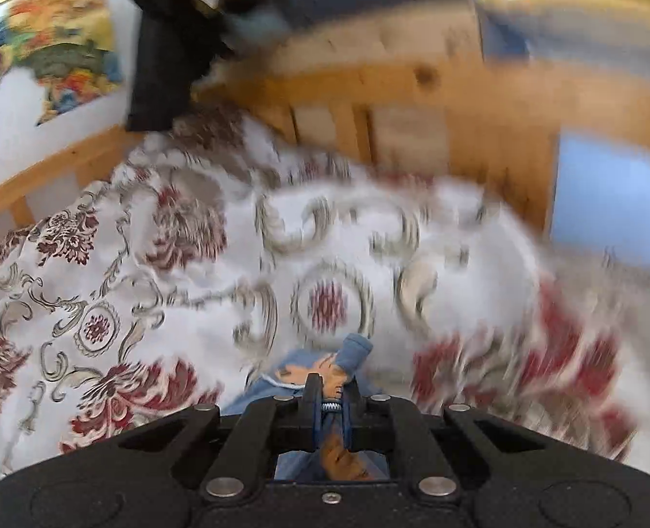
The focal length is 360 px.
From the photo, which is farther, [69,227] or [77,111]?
[77,111]

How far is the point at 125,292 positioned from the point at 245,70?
1.618 ft

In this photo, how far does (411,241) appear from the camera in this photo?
0.25m

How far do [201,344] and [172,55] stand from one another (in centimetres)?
46.8

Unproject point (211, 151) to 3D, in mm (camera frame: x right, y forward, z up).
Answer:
(-200, 595, 201)

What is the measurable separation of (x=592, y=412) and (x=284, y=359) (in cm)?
20.6

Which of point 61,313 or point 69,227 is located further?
point 69,227

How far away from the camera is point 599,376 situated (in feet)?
0.43

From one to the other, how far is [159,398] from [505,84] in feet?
1.31

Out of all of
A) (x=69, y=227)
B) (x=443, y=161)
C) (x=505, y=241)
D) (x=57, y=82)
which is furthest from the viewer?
(x=57, y=82)

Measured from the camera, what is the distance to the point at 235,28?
19.23 inches

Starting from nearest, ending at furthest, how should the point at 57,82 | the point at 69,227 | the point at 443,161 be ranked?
1. the point at 443,161
2. the point at 69,227
3. the point at 57,82

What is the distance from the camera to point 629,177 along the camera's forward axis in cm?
20.4

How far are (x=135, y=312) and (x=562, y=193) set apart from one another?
0.46 meters

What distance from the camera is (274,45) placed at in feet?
1.75

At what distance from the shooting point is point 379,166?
0.49 metres

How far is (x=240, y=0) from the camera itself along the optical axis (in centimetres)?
34.9

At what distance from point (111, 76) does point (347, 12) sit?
2.111 ft

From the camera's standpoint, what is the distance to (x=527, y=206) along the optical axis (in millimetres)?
309

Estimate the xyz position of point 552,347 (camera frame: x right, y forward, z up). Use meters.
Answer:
(0.106, 0.141, -0.037)

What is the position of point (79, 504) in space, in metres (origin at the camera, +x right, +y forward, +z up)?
(-0.043, 0.040, -0.039)

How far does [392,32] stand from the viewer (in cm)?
35.9

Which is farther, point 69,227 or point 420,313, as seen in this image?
point 69,227
